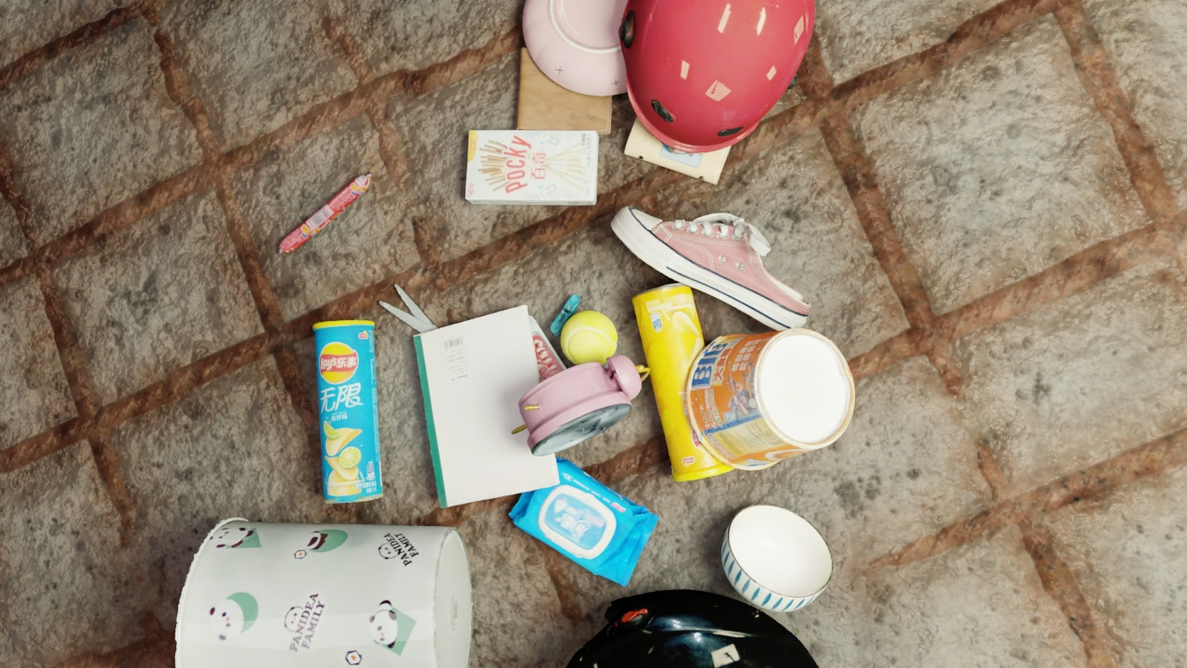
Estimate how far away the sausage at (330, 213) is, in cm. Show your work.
Edges: (280, 252), (370, 176)
Actual size across the view: about 14.6 cm
Apparent size = sqrt((370 - 280)^2 + (252 - 176)^2) = 118 px
Focal length: about 850 px
Depth = focal length * actual size / apparent size = 850 * 14.6 / 118 = 105.2 cm
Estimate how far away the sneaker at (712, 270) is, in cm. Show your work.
Edges: (617, 212), (811, 307)
Actual size across the view: about 23.7 cm
Apparent size = sqrt((811 - 617)^2 + (307 - 212)^2) = 216 px
Depth = focal length * actual size / apparent size = 850 * 23.7 / 216 = 93.3 cm
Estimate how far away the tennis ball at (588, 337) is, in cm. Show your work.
Edges: (559, 337), (617, 337)
Actual size across the view: about 6.7 cm
Apparent size = 617 - 559 = 58 px
Depth = focal length * actual size / apparent size = 850 * 6.7 / 58 = 98.2 cm
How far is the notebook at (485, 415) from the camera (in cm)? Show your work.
Edges: (470, 319), (501, 497)
Actual size across the view: about 20.8 cm
Apparent size = sqrt((501 - 470)^2 + (497 - 319)^2) = 181 px
Depth = focal length * actual size / apparent size = 850 * 20.8 / 181 = 97.7 cm
